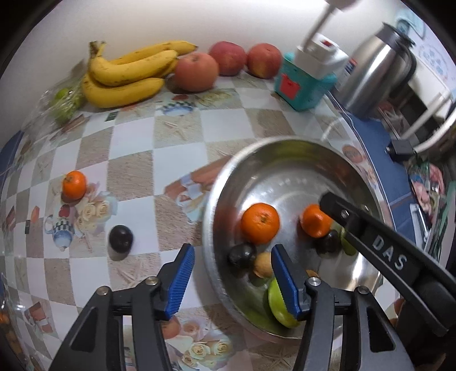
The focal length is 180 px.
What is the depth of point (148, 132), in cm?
20.6
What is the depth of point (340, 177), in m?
0.208
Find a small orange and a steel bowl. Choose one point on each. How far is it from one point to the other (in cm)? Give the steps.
Small orange: pixel (260, 222), depth ~ 15.3 cm
Steel bowl: pixel (287, 173), depth ~ 21.0 cm
Difference across the image ~ 6.9 cm
Depth difference = 21.0 - 15.3 = 5.7 cm
Straight-line distance = sqrt(difference across the image**2 + depth difference**2) = sqrt(6.9**2 + 5.7**2) = 8.9 cm
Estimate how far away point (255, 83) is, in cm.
27.7
